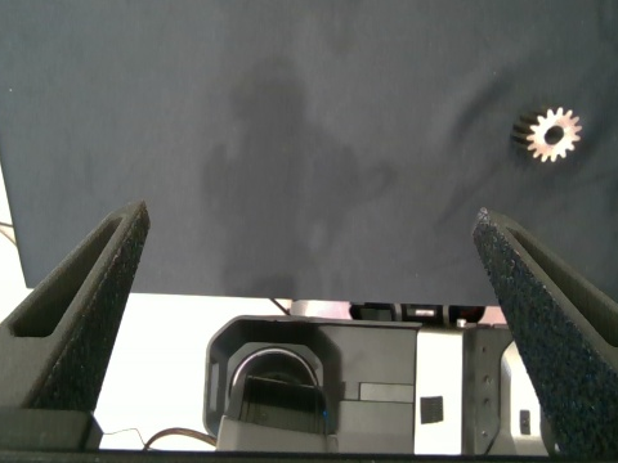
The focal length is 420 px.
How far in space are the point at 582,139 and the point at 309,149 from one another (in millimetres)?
232

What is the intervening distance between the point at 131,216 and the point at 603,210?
42.3cm

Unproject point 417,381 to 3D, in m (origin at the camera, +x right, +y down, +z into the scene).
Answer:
(0.119, 0.166, 0.471)

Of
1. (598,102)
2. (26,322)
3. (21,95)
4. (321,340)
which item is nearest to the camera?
(26,322)

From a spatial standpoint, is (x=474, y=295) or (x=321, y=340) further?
(x=321, y=340)

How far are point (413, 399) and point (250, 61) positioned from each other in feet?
1.272

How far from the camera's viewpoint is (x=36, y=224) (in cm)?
36.1

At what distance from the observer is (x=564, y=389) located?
0.089 meters

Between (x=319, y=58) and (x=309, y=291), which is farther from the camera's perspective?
(x=309, y=291)

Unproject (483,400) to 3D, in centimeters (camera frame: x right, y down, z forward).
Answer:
(19.4, 19.0, 48.2)

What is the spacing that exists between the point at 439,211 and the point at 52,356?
358 millimetres

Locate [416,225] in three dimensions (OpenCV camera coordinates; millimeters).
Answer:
(97, -5, 389)

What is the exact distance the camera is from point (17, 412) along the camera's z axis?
0.059 meters

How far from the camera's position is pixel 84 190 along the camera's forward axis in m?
0.355

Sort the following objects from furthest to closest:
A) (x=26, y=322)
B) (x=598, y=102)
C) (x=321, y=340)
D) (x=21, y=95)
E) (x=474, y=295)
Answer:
(x=321, y=340) → (x=474, y=295) → (x=598, y=102) → (x=21, y=95) → (x=26, y=322)

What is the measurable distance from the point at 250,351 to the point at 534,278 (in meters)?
0.379

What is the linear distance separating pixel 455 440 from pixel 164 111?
0.459 m

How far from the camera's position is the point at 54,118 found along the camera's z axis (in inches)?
13.10

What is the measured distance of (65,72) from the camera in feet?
1.056

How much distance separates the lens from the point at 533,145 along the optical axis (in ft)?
1.135

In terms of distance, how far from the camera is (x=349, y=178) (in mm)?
370

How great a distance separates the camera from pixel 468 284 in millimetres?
413

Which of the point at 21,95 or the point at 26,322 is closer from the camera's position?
the point at 26,322
